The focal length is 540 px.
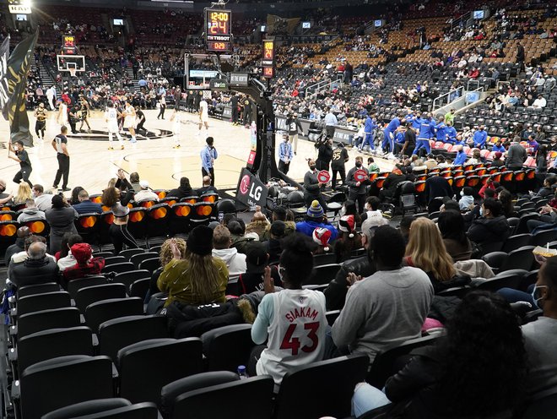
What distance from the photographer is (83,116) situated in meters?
23.8

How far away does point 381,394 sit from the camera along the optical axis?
9.23 ft

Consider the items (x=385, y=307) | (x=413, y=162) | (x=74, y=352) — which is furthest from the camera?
(x=413, y=162)

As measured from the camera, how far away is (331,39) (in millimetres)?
44562

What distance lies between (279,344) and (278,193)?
29.5 feet

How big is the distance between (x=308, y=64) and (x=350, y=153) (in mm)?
20822

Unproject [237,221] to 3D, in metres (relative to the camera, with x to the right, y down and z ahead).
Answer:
(-0.49, 0.15, 6.54)

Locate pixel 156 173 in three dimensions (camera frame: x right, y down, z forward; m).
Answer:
(-3.59, -1.06, 16.05)

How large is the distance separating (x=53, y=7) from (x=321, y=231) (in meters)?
49.9

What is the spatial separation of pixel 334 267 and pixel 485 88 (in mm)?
23062

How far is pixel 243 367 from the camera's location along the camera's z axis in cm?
355

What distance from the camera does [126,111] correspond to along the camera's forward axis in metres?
21.0

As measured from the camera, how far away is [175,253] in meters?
5.11

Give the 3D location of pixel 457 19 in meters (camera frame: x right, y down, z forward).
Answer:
(11.93, -12.61, 36.25)

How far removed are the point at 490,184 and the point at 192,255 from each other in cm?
914

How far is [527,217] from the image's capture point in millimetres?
8047

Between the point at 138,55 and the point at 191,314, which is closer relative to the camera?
the point at 191,314

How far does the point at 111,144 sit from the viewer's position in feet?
65.9

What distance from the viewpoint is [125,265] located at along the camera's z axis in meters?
6.64

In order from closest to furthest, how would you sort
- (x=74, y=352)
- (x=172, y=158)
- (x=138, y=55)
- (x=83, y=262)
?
(x=74, y=352) → (x=83, y=262) → (x=172, y=158) → (x=138, y=55)

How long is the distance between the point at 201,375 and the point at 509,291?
2.50 metres

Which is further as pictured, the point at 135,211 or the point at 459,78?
the point at 459,78

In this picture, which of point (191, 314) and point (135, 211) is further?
point (135, 211)
